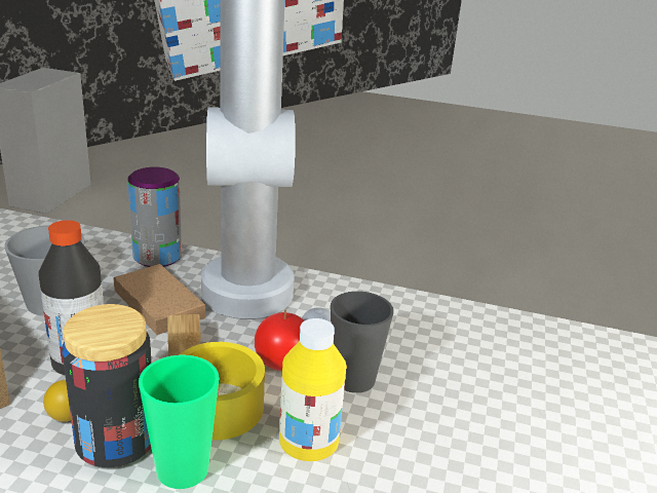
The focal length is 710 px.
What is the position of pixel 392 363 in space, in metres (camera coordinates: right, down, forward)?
(0.072, 0.132, 0.800)

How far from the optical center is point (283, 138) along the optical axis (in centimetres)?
77.1

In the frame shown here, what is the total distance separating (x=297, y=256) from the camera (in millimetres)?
2960

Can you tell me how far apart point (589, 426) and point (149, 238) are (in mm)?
573

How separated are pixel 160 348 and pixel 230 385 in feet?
0.337

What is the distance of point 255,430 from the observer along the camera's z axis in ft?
2.257

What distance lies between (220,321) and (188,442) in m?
0.270

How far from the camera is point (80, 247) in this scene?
698mm

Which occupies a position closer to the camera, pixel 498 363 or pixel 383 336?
pixel 383 336

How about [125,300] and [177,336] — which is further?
[125,300]

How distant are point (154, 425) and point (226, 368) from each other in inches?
6.39

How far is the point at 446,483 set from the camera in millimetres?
647

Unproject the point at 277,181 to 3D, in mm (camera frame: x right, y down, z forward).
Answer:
(-57, -73, 794)

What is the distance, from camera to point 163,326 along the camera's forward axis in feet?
2.670

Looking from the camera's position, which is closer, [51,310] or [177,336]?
[51,310]

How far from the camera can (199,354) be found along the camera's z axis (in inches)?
28.34

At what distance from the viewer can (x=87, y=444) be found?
0.616 m
